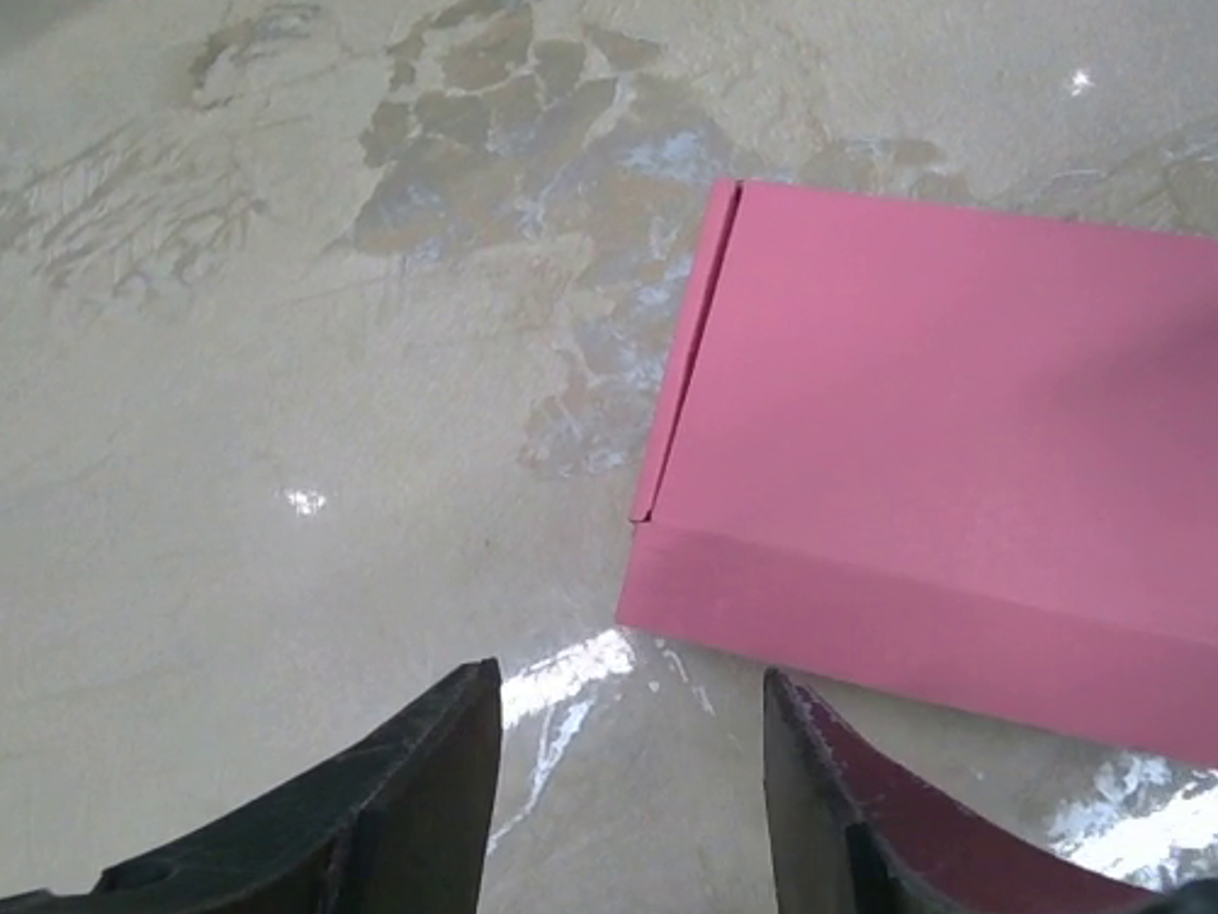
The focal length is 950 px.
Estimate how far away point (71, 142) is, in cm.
28.7
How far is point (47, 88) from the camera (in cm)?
29.3
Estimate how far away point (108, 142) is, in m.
0.28
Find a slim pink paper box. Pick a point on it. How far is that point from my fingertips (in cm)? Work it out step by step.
Where the fingertips would meet: pixel (629, 692), depth ~ 14.8 cm
Slim pink paper box: pixel (983, 460), depth ~ 18.6 cm
Forward = object depth - fingertip depth = 18.6 - 14.8 = 3.8 cm
Right of the fingertips ~ 6.8 cm
Down from the fingertips ~ -3.9 cm
Total distance = sqrt(forward**2 + right**2 + down**2) = sqrt(3.8**2 + 6.8**2 + (-3.9)**2) = 8.7 cm
